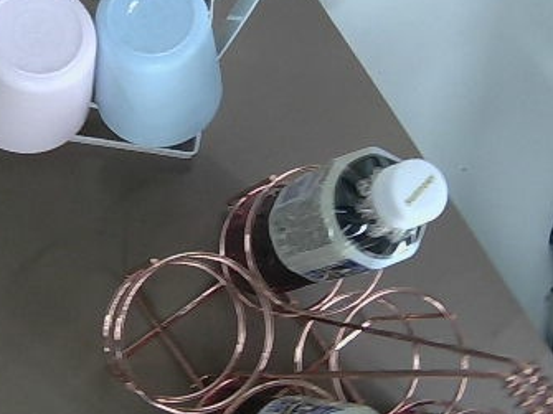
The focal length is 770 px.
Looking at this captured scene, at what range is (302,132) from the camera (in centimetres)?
57.1

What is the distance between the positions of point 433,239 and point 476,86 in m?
0.21

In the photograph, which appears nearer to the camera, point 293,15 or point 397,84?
point 293,15

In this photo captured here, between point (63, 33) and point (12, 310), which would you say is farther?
point (12, 310)

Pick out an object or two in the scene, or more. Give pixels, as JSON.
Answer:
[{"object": "copper wire basket", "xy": [190, 330]}]

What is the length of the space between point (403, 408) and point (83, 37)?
0.32 meters

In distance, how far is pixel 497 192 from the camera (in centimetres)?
73.2

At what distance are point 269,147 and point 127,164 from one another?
0.10 metres

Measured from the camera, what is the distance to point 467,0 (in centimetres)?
75.0

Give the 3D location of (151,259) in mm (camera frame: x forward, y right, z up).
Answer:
(523, -86, -36)

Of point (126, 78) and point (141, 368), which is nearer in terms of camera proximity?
point (126, 78)

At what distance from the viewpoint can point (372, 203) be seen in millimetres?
366

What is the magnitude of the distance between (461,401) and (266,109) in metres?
0.26

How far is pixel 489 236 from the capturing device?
72.3cm

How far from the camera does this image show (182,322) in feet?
1.72

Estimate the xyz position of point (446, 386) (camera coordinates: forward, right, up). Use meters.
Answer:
(0.580, 0.127, -0.135)

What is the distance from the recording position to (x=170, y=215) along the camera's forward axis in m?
0.53

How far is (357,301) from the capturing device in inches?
21.88
